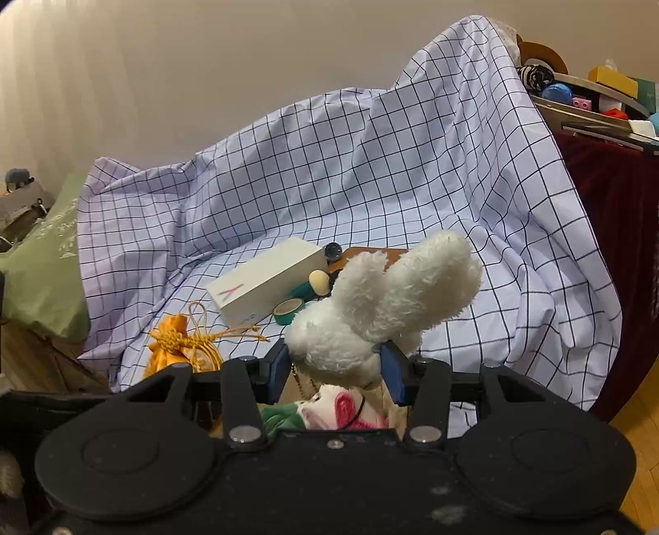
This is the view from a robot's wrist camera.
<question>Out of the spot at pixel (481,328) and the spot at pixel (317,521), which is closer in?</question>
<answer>The spot at pixel (317,521).</answer>
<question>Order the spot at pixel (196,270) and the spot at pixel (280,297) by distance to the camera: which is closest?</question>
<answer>The spot at pixel (280,297).</answer>
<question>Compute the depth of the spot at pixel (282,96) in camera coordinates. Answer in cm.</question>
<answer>Approx. 59.2cm.</answer>
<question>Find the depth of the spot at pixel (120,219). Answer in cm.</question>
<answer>Approx. 55.7cm.</answer>
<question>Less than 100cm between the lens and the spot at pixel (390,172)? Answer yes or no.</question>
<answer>Yes.</answer>
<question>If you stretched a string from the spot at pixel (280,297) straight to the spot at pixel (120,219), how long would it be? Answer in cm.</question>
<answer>Approx. 44.6cm.</answer>
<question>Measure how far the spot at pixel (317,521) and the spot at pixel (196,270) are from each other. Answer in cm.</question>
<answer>Approx. 66.3cm.</answer>
